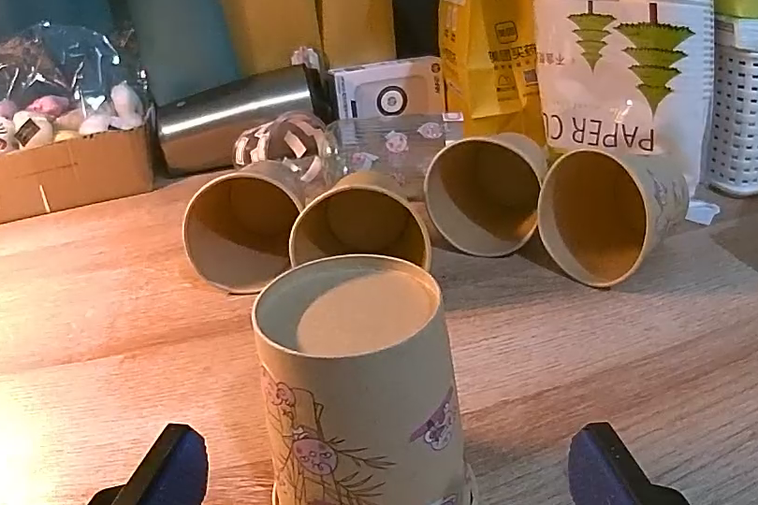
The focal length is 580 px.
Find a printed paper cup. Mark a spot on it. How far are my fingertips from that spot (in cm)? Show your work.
Where the fingertips would meet: at (393, 433), depth: about 12.9 cm
Printed paper cup: at (362, 414), depth: about 14.5 cm
Ahead = object depth - fingertip depth = 14.5 - 12.9 = 1.6 cm
Right of the fingertips: about -0.8 cm
Down from the fingertips: about -0.1 cm
Straight-line distance = sqrt(ahead^2 + right^2 + down^2) = sqrt(1.6^2 + (-0.8)^2 + (-0.1)^2) = 1.8 cm
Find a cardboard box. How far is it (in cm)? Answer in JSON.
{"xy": [30, 176], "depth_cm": 46.5}
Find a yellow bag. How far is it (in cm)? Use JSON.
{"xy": [482, 28], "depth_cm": 46.0}
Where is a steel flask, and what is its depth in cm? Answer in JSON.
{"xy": [235, 114], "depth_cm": 51.2}
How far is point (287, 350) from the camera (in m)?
0.142
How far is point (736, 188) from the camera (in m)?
0.387
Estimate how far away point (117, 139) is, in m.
0.480
